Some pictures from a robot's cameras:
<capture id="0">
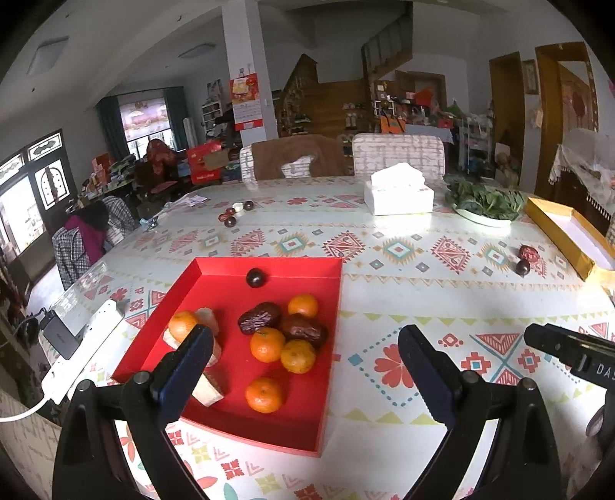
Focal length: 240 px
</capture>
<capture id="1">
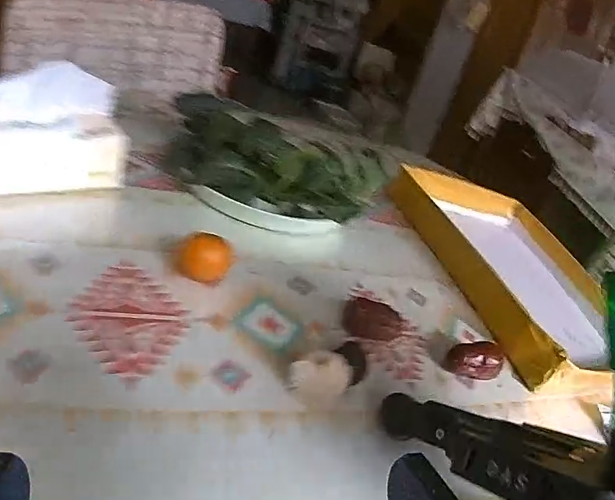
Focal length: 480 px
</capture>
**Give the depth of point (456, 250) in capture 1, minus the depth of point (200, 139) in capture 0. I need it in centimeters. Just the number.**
-523.7

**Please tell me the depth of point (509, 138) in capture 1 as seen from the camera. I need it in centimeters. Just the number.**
169.8

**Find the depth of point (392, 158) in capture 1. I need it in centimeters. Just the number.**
72.6

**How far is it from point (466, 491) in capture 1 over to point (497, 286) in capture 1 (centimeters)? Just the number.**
19.9

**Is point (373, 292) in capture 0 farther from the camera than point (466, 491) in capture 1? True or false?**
true

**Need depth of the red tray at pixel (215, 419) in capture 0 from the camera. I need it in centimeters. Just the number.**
17.0

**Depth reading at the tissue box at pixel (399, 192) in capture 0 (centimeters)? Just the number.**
43.1

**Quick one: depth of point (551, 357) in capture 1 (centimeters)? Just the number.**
34.1

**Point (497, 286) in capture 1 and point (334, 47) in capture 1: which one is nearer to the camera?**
point (497, 286) in capture 1

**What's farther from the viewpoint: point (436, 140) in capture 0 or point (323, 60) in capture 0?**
point (323, 60) in capture 0

